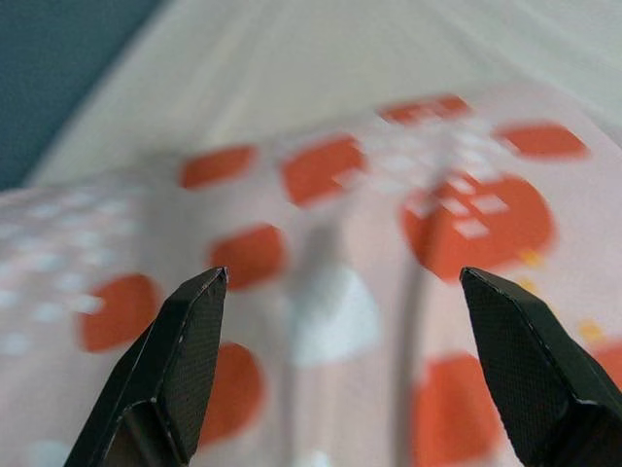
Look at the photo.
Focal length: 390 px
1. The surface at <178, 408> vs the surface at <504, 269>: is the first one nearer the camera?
yes
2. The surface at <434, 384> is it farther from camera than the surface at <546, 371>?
yes
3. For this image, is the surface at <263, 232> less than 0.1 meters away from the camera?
no
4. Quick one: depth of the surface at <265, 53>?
0.429 meters
